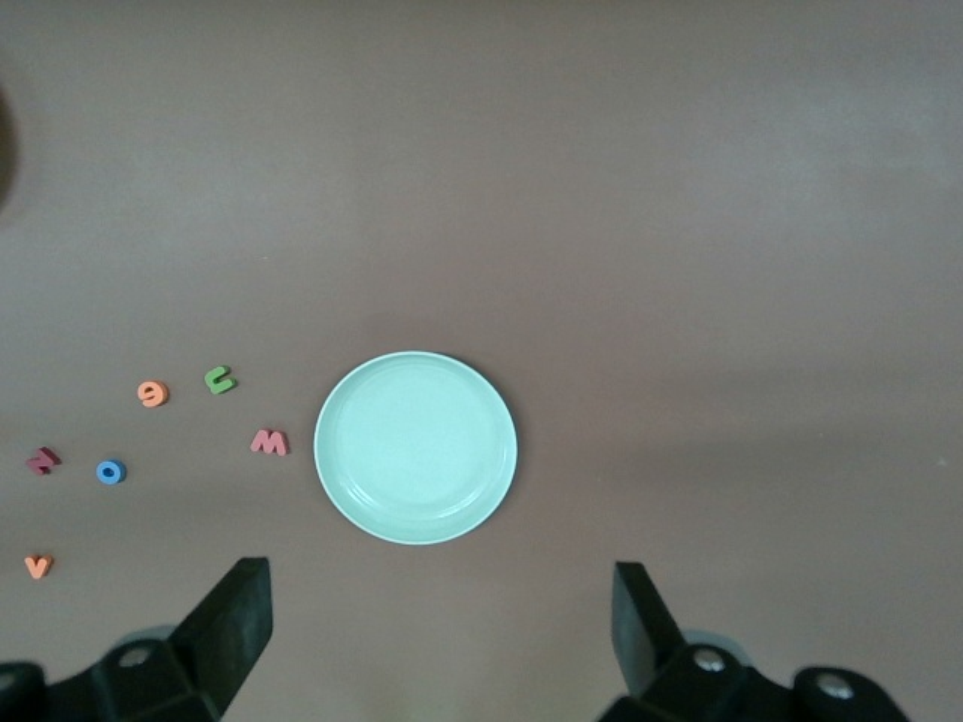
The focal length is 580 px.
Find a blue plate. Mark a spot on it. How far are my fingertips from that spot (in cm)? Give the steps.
Where the fingertips would meet: pixel (446, 575), depth ≈ 16.4 cm
Blue plate: pixel (416, 444), depth ≈ 58.8 cm
Forward = object depth − fingertip depth = 58.8 − 16.4 = 42.4 cm
Right of the fingertips ≈ -5.9 cm
Down from the fingertips ≈ 2.2 cm
Distance = √(forward² + right² + down²) = √(42.4² + (-5.9)² + 2.2²) = 42.9 cm
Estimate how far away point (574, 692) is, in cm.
64.1
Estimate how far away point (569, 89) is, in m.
0.532
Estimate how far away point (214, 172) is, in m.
0.548
